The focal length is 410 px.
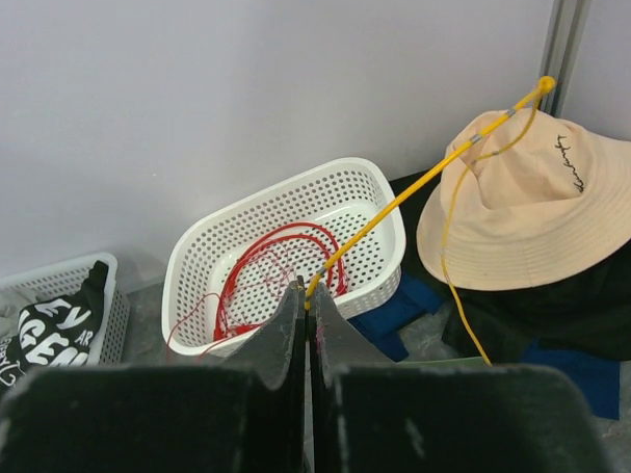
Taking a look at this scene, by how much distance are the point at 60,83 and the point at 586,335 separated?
2.136 ft

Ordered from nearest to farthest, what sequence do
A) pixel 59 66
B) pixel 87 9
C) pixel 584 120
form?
pixel 87 9
pixel 59 66
pixel 584 120

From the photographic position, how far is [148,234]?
67.6cm

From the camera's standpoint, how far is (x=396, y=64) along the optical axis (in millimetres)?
535

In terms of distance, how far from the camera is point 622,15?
0.443m

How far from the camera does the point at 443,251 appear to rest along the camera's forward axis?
489mm

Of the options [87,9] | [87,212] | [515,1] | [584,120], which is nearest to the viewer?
[87,9]

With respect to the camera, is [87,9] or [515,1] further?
[515,1]

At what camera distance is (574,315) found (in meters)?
0.443

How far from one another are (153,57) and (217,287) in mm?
358

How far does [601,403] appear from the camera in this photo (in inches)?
17.52

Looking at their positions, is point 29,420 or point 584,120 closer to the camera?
point 29,420

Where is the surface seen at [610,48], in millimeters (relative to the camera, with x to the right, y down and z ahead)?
(346, -221, 471)

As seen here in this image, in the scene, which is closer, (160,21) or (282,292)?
(160,21)

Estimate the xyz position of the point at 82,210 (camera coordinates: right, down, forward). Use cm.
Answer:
(-35.3, -4.0, 61.1)

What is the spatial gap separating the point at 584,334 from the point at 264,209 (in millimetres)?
459

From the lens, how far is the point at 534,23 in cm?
52.6

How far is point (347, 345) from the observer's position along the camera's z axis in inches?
3.46

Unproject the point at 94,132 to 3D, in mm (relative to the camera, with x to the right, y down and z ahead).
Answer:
(-288, -135, 522)

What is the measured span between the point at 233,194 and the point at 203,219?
66 millimetres

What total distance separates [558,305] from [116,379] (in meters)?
0.525

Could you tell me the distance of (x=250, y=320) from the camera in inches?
23.93

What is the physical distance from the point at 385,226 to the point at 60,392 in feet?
1.864
